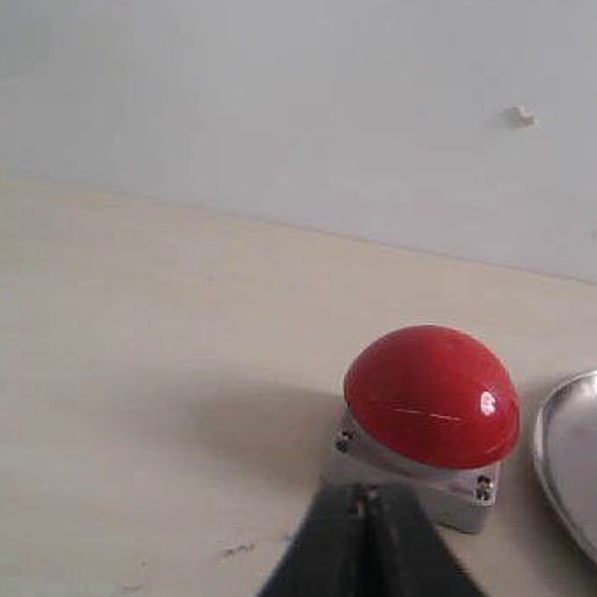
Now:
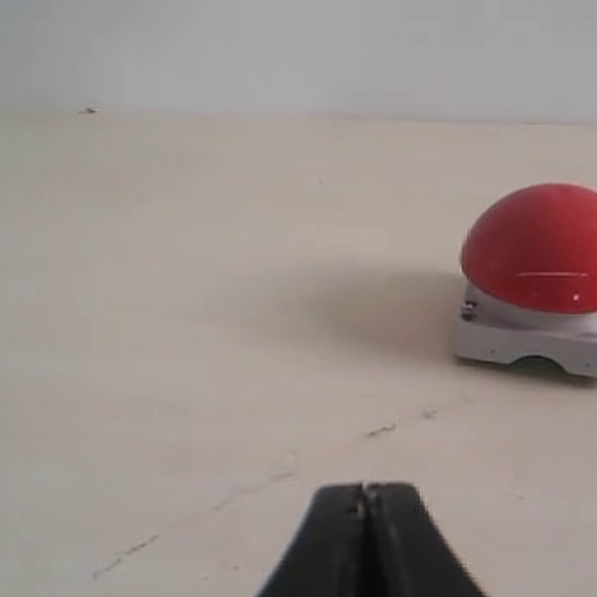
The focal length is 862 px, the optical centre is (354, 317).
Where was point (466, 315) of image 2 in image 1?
[340, 444]
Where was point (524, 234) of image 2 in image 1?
[404, 373]
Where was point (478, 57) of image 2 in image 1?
[376, 182]
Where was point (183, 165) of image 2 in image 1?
[70, 240]
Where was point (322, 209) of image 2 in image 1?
[207, 306]
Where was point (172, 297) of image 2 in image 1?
[39, 379]
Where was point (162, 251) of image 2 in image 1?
[35, 328]
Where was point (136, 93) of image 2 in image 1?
[31, 158]
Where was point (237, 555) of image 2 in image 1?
out of view
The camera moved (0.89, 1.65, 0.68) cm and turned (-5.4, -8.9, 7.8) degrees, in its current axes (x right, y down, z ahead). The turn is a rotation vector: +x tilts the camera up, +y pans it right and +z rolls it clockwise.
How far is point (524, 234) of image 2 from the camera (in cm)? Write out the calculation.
Match in image 1: (404, 373)
Lens distortion: small
Corrected for the turn = (404, 373) rotated by (5.4, 8.9, -7.8) degrees = (542, 275)
Shift in y = 275 - 234 = 41 px
Pixels from centre = 275 - 317 = -42 px
Depth = (focal length * move down - pixels from centre * move ahead) / shift = (862 * 1.65 - (-42) * 0.68) / 41 = (1422.3 - (-28.56)) / 41 = 1450.86 / 41 = 35.4 cm
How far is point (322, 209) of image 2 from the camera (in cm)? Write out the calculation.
Match in image 1: (207, 306)
Lens distortion: small
Corrected for the turn = (207, 306) rotated by (5.4, 8.9, -7.8) degrees = (336, 236)
Shift in y = 236 - 209 = 27 px
Pixels from centre = 236 - 317 = -81 px
Depth = (focal length * move down - pixels from centre * move ahead) / shift = (862 * 1.65 - (-81) * 0.68) / 27 = (1422.3 - (-55.08)) / 27 = 1477.38 / 27 = 54.7 cm
